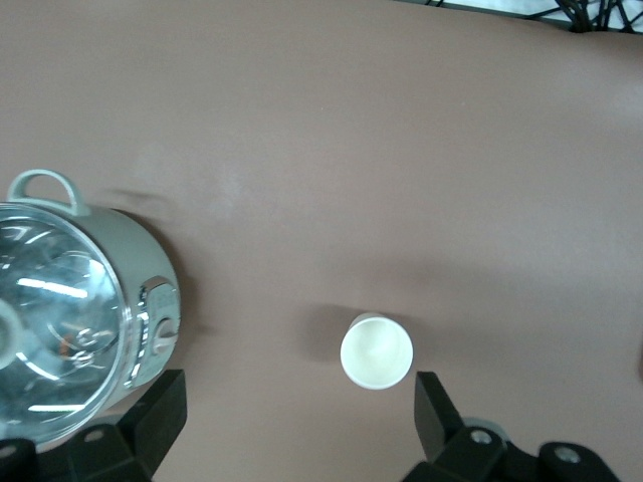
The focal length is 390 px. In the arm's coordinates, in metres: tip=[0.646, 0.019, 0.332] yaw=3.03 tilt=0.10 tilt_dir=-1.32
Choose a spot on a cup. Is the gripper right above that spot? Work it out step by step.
Cup: at (376, 353)
Spot straight below the gripper: (326, 294)
Offset right in the image ≈ 0.056 m
Offset up in the image ≈ -0.056 m
Image right, in the arm's axes = (cos(yaw), sin(yaw)) = (cos(3.03), sin(3.03)) = (-0.994, 0.111)
Image up, in the arm's axes = (-sin(yaw), cos(yaw)) = (-0.111, -0.994)
Move = offset right · image right + offset up · image up = 0.056 · (-0.994, 0.111) + (-0.056) · (-0.111, -0.994) = (-0.049, 0.062) m
New position = tip + move = (0.646, 0.019) + (-0.049, 0.062) = (0.597, 0.081) m
Length of the move = √((-0.049)² + 0.062²) = 0.079 m
Lined up (within 0.02 m)? 0.079 ≥ 0.02, so no
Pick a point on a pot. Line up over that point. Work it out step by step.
Pot: at (90, 316)
Spot straight below the gripper: (326, 294)
Offset right in the image ≈ -0.280 m
Offset up in the image ≈ -0.016 m
Image right, in the arm's axes = (cos(yaw), sin(yaw)) = (cos(3.03), sin(3.03)) = (-0.994, 0.111)
Image up, in the arm's axes = (-sin(yaw), cos(yaw)) = (-0.111, -0.994)
Move = offset right · image right + offset up · image up = -0.280 · (-0.994, 0.111) + (-0.016) · (-0.111, -0.994) = (0.280, -0.015) m
New position = tip + move = (0.646, 0.019) + (0.280, -0.015) = (0.926, 0.004) m
Length of the move = √(0.280² + (-0.015)²) = 0.280 m
Lined up before moving (within 0.02 m)? 0.280 ≥ 0.02, so no
